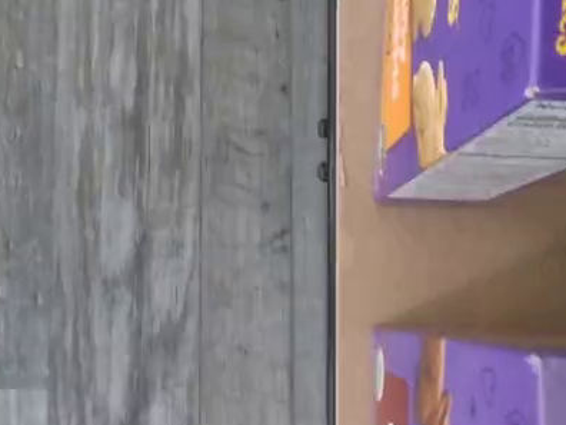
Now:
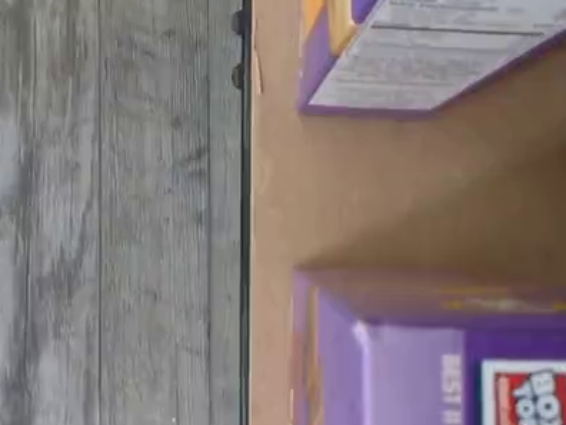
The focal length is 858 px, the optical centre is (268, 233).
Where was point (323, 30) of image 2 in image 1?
[411, 148]
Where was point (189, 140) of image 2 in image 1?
[275, 221]
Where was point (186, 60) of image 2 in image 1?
[272, 156]
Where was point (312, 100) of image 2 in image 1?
[392, 194]
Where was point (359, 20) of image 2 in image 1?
[450, 150]
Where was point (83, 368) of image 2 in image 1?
[186, 415]
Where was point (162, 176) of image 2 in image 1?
[252, 252]
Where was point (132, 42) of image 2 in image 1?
[227, 141]
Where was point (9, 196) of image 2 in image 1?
[126, 269]
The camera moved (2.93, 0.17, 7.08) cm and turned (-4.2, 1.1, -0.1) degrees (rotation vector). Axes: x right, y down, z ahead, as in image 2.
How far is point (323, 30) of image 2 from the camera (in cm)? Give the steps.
Same point in image 1: (411, 148)
Lens distortion: small
Corrected for the turn = (411, 148) rotated by (4.2, -1.1, 0.1) degrees = (396, 85)
Disparity in x = 396 - 323 = 73 px
Pixels from centre = 396 - 268 = 128 px
Depth = (focal length · move right - pixels from centre · move ahead) / disparity = (858 · 2.93 - 128 · 7.08) / 73 = (2513.94 - 906.24) / 73 = 1607.7 / 73 = 22.0 cm
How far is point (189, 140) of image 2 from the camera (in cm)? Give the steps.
Same point in image 1: (275, 221)
Lens distortion: small
Corrected for the turn = (275, 221) rotated by (4.2, -1.1, 0.1) degrees = (259, 158)
Disparity in x = 259 - 189 = 70 px
Pixels from centre = 259 - 268 = -9 px
Depth = (focal length · move right - pixels from centre · move ahead) / disparity = (858 · 2.93 - (-9) · 7.08) / 70 = (2513.94 - (-63.72)) / 70 = 2577.66 / 70 = 36.8 cm
